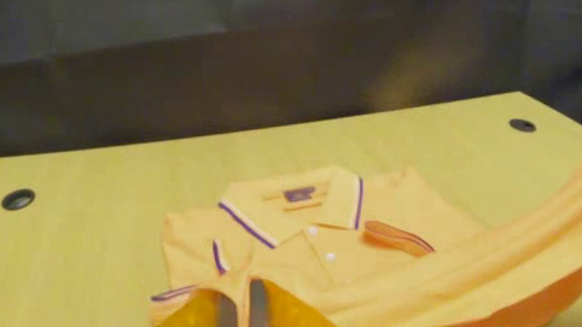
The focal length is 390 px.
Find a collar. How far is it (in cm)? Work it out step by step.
Pixel: (254, 198)
Edge pixels: (233, 218), (362, 196)
Apparent span = √((362 − 233)² + (218 − 196)²) = 131 px
Physical span ≈ 15.3 cm
Distance from the camera = focal length × physical span / apparent span = 390 × 15.3 / 131 = 45.5 cm
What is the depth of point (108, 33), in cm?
56.6
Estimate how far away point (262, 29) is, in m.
0.59
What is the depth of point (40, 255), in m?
0.37
